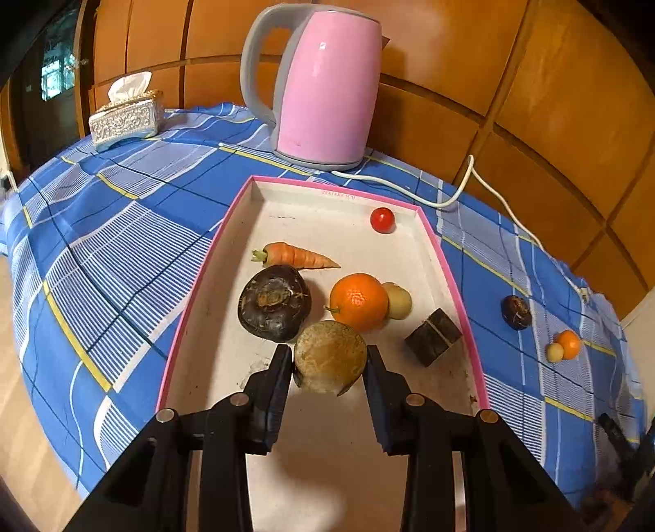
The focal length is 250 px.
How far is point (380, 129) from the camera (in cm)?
41.6
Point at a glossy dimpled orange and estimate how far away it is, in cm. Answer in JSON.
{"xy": [358, 302], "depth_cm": 15.3}
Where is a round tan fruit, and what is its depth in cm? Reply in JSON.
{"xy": [330, 355], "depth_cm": 9.9}
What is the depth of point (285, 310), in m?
0.145
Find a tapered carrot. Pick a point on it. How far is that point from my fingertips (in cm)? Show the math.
Where the fingertips would meet: pixel (325, 350), depth ≈ 13.1 cm
Tapered carrot: pixel (297, 256), depth ≈ 19.1 cm
Ahead = object depth − fingertip depth = 19.1 − 13.1 = 6.0 cm
Right of the fingertips ≈ -2.1 cm
Down from the fingertips ≈ -5.6 cm
Distance = √(ahead² + right² + down²) = √(6.0² + (-2.1)² + (-5.6)²) = 8.5 cm
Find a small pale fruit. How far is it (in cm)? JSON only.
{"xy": [398, 301], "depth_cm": 17.4}
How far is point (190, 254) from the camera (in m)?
0.194
